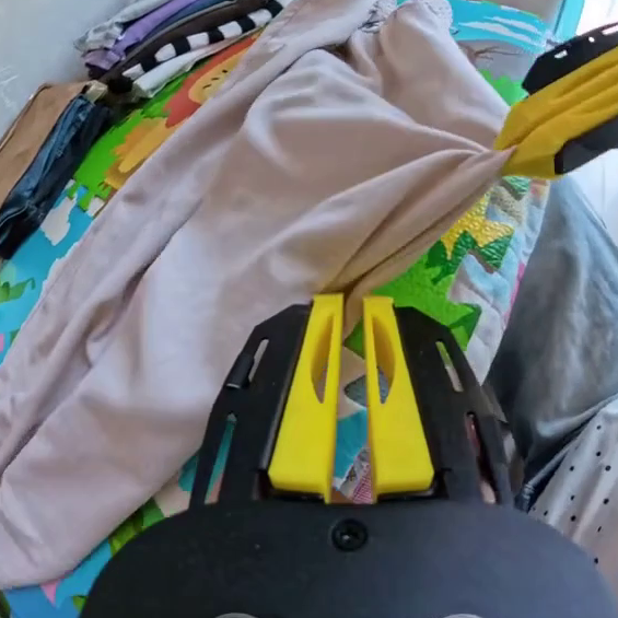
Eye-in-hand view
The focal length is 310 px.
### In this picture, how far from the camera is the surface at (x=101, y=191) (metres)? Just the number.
0.355

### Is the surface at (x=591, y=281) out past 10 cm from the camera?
Yes.

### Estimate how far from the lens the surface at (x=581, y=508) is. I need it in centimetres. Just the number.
18.6

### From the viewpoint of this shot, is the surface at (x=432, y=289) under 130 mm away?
No.

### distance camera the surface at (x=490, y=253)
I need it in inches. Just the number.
7.8

